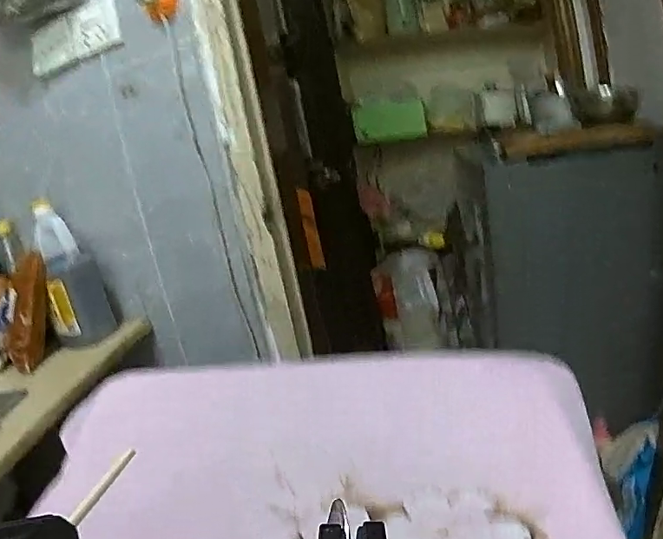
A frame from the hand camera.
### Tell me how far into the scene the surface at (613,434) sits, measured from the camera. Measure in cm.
Roughly 117.2 centimeters.

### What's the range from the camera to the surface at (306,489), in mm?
Roughly 394 millimeters.

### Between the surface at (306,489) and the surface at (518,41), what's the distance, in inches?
Roughly 76.0 inches.

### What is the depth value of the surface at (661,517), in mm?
Roughly 863 millimeters.

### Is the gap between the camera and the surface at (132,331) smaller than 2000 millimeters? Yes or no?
Yes.

